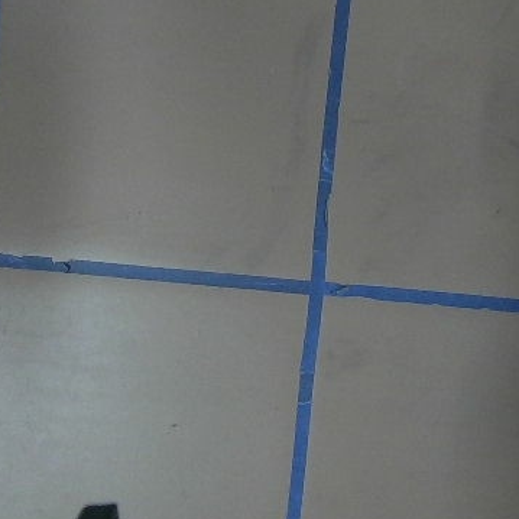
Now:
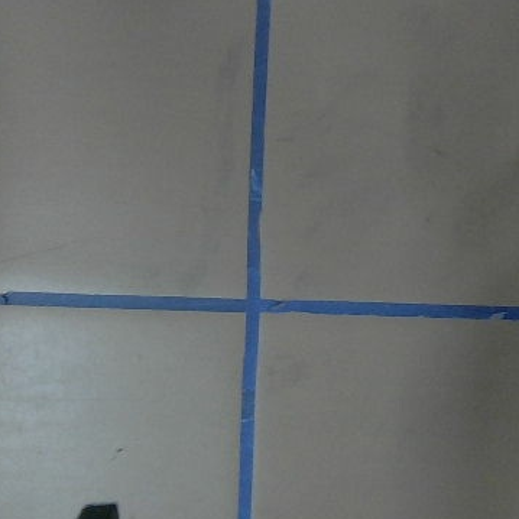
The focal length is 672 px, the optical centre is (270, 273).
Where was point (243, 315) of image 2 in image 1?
[306, 298]
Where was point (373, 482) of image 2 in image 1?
[426, 472]
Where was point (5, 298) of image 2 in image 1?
[67, 266]
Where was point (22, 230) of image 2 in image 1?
[88, 199]
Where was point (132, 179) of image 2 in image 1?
[202, 154]
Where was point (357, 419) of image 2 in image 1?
[414, 409]
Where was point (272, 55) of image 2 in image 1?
[351, 35]
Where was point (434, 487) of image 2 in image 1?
[487, 481]
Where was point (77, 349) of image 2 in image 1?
[136, 321]
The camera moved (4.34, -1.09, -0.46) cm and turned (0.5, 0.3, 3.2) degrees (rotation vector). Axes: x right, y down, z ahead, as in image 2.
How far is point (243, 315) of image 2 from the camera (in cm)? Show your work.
In image 1: (306, 298)
Lens distortion: small
Without the rotation = (306, 298) rotated by (-0.5, -0.3, -3.2) degrees = (304, 302)
Disparity in x = 304 - 243 = 61 px
Pixels from centre = 304 - 270 = 34 px
Depth = (focal length × move right - pixels from centre × move ahead) / disparity = (672 × 4.34 - 34 × (-0.46)) / 61 = (2916.48 - (-15.64)) / 61 = 2932.12 / 61 = 48.1 cm
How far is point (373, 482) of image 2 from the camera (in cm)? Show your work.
In image 1: (426, 472)
Lens distortion: small
Without the rotation = (426, 472) rotated by (-0.5, -0.3, -3.2) degrees = (434, 469)
Disparity in x = 434 - 373 = 61 px
Pixels from centre = 434 - 270 = 164 px
Depth = (focal length × move right - pixels from centre × move ahead) / disparity = (672 × 4.34 - 164 × (-0.46)) / 61 = (2916.48 - (-75.44)) / 61 = 2991.92 / 61 = 49.0 cm
